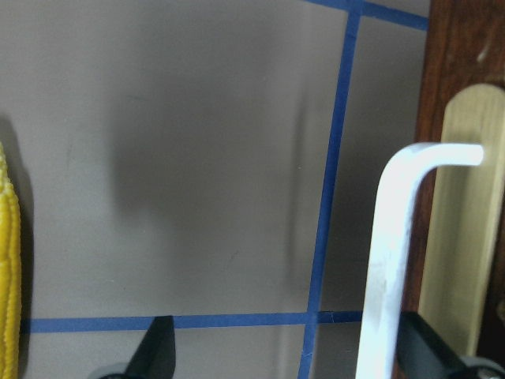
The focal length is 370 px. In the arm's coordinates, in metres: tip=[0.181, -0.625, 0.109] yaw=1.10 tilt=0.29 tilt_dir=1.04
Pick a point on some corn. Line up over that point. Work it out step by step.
Corn: pixel (9, 207)
Where the gripper would land: (227, 250)
Gap right in the image ≈ -0.127 m
Gap up in the image ≈ 0.046 m
Image right, in the arm's axes = (cos(yaw), sin(yaw)) = (cos(1.10), sin(1.10)) = (0.454, 0.891)
Image up, in the arm's axes = (-sin(yaw), cos(yaw)) = (-0.891, 0.454)
Move = gap right · image right + gap up · image up = -0.127 · (0.454, 0.891) + 0.046 · (-0.891, 0.454) = (-0.099, -0.092) m
New position = tip + move = (0.181, -0.625) + (-0.099, -0.092) = (0.082, -0.717) m
Length of the move = √((-0.099)² + (-0.092)²) = 0.135 m
Lined up already (within 0.02 m)? 0.135 ≥ 0.02, so no
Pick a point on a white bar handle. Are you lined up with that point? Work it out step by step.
White bar handle: pixel (416, 159)
Where the gripper would land: (227, 250)
Gap right in the image ≈ 0.033 m
Gap up in the image ≈ 0.072 m
Image right, in the arm's axes = (cos(yaw), sin(yaw)) = (cos(1.10), sin(1.10)) = (0.454, 0.891)
Image up, in the arm's axes = (-sin(yaw), cos(yaw)) = (-0.891, 0.454)
Move = gap right · image right + gap up · image up = 0.033 · (0.454, 0.891) + 0.072 · (-0.891, 0.454) = (-0.049, 0.062) m
New position = tip + move = (0.181, -0.625) + (-0.049, 0.062) = (0.132, -0.563) m
Length of the move = √((-0.049)² + 0.062²) = 0.079 m
Lined up (within 0.02 m)? 0.079 ≥ 0.02, so no
